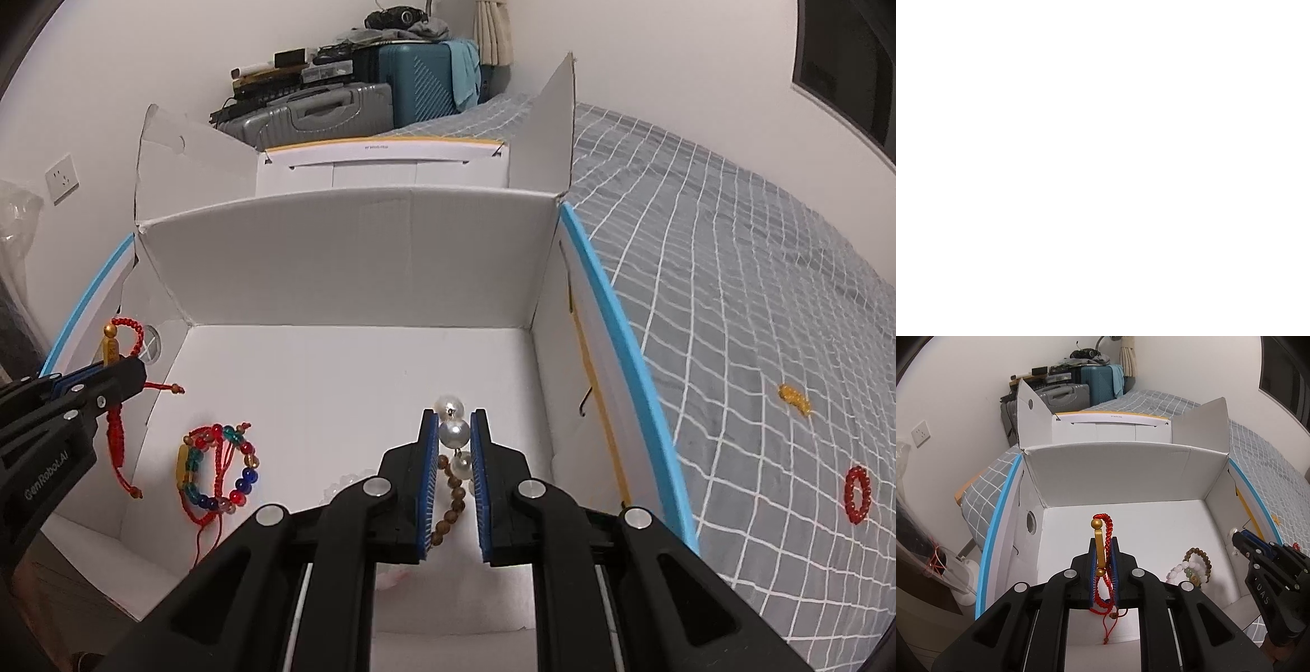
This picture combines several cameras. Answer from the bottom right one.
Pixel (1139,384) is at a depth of ninety-seven centimetres.
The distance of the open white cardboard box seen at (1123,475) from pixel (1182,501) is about fifteen centimetres.
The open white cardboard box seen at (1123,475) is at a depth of twenty-three centimetres.
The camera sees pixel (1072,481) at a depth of twenty-three centimetres.
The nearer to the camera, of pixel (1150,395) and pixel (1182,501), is pixel (1182,501).
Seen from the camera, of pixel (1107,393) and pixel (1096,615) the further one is pixel (1107,393).
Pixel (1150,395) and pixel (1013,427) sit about ninety-one centimetres from each other.
